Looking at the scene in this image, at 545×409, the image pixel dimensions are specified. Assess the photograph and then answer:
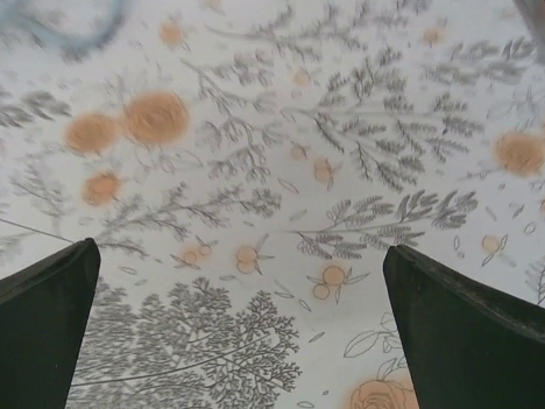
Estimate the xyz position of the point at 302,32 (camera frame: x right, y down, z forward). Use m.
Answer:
(0.020, -0.118, 0.312)

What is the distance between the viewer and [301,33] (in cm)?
31.2

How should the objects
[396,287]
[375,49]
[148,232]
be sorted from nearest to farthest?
[396,287]
[148,232]
[375,49]

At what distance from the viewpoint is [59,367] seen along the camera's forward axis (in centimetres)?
11.8

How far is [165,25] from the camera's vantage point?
1.013 feet

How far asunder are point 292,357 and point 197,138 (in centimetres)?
13.7

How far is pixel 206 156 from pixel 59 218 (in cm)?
9.0

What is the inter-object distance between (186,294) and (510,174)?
7.91 inches

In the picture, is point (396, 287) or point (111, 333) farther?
point (111, 333)

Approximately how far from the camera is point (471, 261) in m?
0.256

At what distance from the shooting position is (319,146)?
278 millimetres

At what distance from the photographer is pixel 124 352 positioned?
0.226 meters

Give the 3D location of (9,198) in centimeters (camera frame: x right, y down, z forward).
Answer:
(-15.1, -0.3, 25.4)

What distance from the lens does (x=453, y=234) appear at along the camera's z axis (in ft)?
0.857

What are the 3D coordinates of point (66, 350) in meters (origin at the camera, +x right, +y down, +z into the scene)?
(-0.056, 0.040, 0.122)

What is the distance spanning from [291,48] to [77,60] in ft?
0.469

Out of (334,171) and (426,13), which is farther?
(426,13)

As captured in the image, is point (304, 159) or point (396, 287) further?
point (304, 159)

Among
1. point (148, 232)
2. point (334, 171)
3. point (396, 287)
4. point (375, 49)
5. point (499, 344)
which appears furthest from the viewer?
point (375, 49)

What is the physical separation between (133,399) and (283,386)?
7.3 centimetres

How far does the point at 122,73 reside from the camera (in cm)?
29.1

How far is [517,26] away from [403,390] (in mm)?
260

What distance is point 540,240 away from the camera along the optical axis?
10.36 inches
